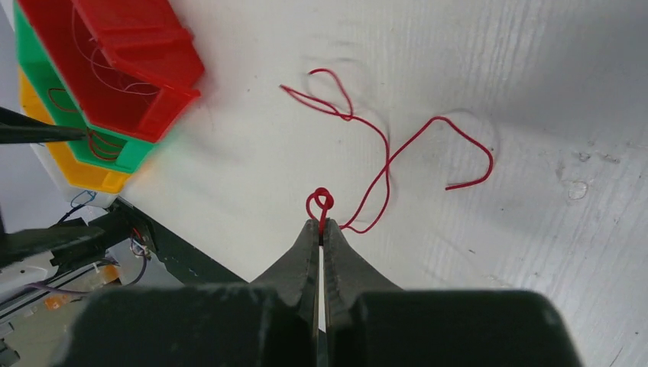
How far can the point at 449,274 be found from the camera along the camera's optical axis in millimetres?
231

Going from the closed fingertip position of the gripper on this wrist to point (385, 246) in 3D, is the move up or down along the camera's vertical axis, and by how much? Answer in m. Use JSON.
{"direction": "down", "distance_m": 0.029}

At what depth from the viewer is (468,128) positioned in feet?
0.60

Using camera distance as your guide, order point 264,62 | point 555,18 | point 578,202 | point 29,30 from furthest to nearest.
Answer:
1. point 29,30
2. point 264,62
3. point 578,202
4. point 555,18

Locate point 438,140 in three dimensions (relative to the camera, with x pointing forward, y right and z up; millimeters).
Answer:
(196, 68, 27)

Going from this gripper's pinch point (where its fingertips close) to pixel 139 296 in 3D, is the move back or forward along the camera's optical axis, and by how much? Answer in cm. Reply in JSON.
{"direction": "back", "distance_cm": 11.6}

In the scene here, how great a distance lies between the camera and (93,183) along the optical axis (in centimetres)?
51.5

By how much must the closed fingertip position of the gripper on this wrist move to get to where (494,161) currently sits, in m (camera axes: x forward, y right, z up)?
(0.031, 0.095, 0.031)

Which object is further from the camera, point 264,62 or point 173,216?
point 173,216

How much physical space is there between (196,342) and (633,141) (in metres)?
0.18

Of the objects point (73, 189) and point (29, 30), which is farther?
point (73, 189)

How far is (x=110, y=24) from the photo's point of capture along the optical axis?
9.81 inches

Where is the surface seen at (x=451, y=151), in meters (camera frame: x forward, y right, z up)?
(0.193, 0.075, 0.021)

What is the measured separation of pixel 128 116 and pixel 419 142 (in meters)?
0.30

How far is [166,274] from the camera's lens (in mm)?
668

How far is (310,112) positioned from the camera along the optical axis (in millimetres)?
249

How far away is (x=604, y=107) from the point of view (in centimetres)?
14.2

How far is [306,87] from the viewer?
0.793 ft

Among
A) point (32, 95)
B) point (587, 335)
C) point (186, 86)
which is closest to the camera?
point (587, 335)

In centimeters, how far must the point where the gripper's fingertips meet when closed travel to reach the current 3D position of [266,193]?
18.8

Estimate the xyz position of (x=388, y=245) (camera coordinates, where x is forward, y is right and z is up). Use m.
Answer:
(0.256, 0.050, -0.046)

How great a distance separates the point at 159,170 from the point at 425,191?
1.300ft

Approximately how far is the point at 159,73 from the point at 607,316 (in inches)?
13.55

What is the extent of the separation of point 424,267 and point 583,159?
0.12 m

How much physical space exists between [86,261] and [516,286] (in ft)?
2.35

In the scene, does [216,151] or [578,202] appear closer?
[578,202]

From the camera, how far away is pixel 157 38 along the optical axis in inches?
10.71
